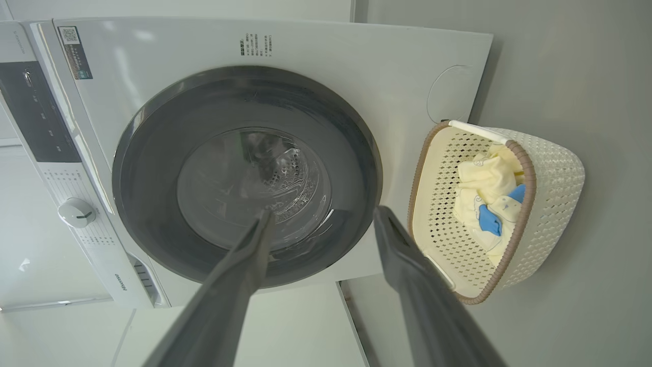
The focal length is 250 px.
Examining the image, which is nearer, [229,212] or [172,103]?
[172,103]

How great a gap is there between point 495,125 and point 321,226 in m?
0.405

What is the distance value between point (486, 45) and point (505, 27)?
56 mm

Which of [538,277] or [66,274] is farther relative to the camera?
[66,274]

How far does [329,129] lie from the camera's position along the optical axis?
1.372 ft

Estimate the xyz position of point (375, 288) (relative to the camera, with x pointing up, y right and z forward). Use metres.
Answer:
(-0.464, 0.230, 1.115)

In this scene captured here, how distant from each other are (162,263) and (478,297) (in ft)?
1.795

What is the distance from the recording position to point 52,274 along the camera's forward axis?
33.66 inches

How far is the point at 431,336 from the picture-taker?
0.062 meters

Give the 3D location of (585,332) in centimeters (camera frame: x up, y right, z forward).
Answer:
(-22.1, 38.9, 35.2)

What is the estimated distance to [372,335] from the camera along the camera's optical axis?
1.194 m

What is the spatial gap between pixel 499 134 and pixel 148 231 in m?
0.571

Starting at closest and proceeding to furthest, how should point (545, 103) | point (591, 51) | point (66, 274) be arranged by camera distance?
1. point (591, 51)
2. point (545, 103)
3. point (66, 274)

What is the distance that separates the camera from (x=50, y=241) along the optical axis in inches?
31.01

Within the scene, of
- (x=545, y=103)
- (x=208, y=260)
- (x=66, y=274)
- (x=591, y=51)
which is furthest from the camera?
(x=66, y=274)

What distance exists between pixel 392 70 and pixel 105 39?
412 mm

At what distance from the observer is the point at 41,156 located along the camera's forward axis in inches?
14.09

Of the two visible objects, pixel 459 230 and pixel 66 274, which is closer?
pixel 459 230

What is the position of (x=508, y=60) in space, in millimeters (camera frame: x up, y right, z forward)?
(222, 336, 447)

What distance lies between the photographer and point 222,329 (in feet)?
0.209

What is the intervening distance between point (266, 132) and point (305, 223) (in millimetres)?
226

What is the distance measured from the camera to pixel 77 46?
0.308 metres

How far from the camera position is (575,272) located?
36.4cm
